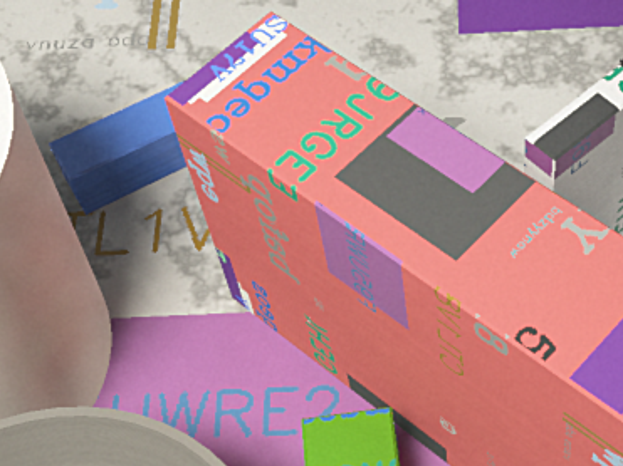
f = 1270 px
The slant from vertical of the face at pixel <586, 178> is 0 degrees.
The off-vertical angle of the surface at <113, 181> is 0 degrees.
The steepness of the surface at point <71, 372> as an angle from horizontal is 88 degrees.
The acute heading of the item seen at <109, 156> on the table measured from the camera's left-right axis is 28 degrees.
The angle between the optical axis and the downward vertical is 36 degrees.
